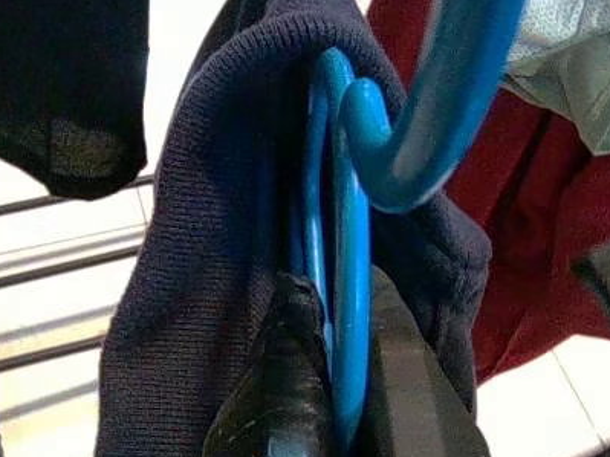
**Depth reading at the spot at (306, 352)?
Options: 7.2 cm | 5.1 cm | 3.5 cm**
7.2 cm

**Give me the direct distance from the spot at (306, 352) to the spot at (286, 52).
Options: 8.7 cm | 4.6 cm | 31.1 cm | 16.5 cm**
4.6 cm

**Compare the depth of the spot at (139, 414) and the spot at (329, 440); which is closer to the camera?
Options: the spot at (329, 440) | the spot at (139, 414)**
the spot at (329, 440)

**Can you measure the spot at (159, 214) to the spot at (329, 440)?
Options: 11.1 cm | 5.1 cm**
5.1 cm

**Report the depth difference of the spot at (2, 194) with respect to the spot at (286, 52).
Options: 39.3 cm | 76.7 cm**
76.7 cm

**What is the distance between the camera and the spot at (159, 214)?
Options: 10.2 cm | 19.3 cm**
10.2 cm

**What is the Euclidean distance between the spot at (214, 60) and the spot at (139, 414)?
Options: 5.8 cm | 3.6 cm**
5.8 cm

